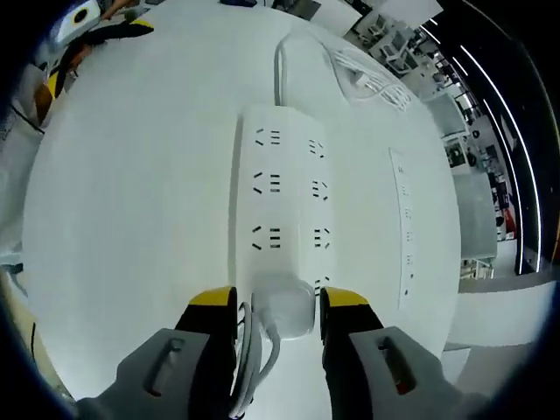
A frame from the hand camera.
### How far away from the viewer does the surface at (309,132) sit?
17.4 cm.

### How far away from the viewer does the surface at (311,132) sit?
17.6 cm.

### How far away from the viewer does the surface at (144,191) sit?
13.2 cm.

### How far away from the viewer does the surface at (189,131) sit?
15.6 cm.

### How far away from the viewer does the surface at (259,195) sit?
14.4 cm.

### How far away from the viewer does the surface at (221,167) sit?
16.4 cm.

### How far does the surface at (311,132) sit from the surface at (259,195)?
8.9 cm.

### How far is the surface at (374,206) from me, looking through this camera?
23.8 cm.

